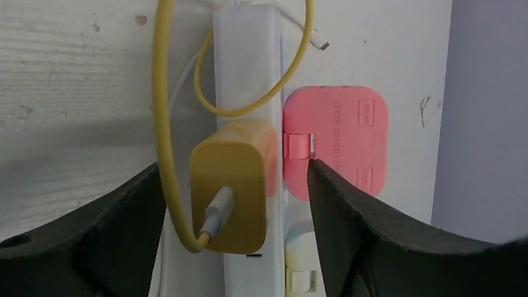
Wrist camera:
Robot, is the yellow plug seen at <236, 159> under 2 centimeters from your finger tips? no
